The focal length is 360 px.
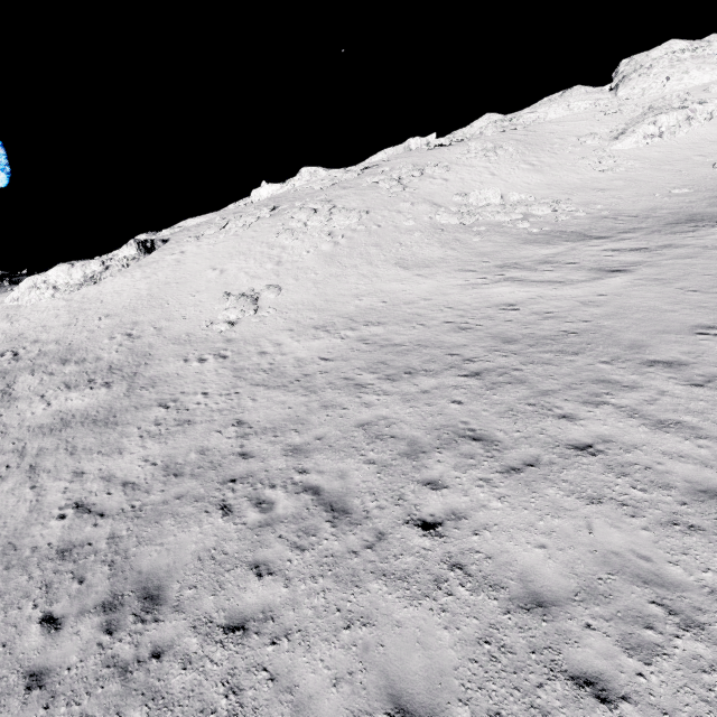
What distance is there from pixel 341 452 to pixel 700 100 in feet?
170

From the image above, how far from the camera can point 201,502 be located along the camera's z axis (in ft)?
31.4

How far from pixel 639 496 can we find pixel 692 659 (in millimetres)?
2798

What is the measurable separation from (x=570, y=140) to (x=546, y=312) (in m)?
35.6

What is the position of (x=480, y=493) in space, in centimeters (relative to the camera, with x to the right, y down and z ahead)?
(268, 298, 790)

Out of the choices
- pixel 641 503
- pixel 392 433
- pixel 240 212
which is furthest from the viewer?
pixel 240 212

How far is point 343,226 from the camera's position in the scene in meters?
28.6

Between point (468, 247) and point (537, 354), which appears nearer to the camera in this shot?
point (537, 354)

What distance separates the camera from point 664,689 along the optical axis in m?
4.66

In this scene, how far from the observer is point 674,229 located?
20297 millimetres

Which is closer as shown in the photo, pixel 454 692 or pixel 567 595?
pixel 454 692

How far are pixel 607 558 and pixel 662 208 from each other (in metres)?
27.9

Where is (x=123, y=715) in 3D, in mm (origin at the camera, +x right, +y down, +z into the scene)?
(-3678, 5591, 5617)

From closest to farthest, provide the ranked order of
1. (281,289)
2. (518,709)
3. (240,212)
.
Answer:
1. (518,709)
2. (281,289)
3. (240,212)

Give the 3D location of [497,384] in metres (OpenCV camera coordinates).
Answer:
(4.39, 0.83, 11.28)

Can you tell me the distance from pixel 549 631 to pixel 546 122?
57.3m

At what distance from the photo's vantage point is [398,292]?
20.6 metres

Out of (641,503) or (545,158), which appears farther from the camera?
(545,158)

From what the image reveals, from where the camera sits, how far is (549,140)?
39688mm

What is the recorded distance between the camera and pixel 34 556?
9.14 meters

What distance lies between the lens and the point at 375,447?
32.7 feet

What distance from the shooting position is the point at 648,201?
26.2 metres

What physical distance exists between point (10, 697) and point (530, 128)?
58.2 metres
